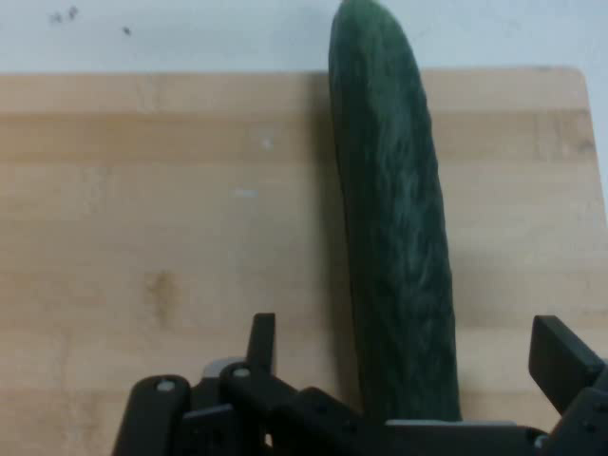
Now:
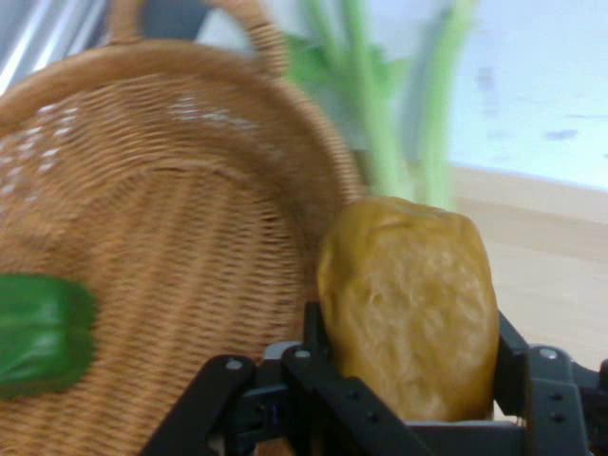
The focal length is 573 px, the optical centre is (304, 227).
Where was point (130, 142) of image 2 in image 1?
out of view
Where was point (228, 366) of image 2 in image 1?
on the gripper
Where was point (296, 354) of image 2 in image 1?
on the gripper
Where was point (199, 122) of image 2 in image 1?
out of view
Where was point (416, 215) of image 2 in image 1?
out of view
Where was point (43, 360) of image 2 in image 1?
out of view
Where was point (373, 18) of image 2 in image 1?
out of view
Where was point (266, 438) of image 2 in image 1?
moved
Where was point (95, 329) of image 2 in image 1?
out of view
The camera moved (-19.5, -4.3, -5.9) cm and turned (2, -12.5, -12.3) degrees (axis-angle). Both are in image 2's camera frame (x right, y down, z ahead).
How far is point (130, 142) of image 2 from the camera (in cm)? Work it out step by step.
In image 1: out of view, so can't triangulate
Depth ≈ 37.9 cm
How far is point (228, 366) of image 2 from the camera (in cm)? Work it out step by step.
In image 1: it moves with the camera, so can't triangulate
Depth ≈ 13.1 cm
